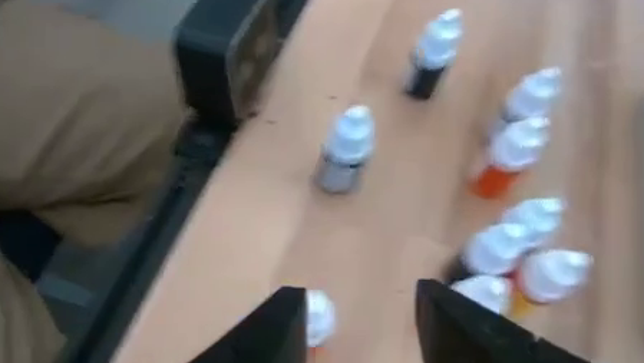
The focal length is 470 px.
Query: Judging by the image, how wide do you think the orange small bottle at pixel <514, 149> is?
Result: 1.8 cm.
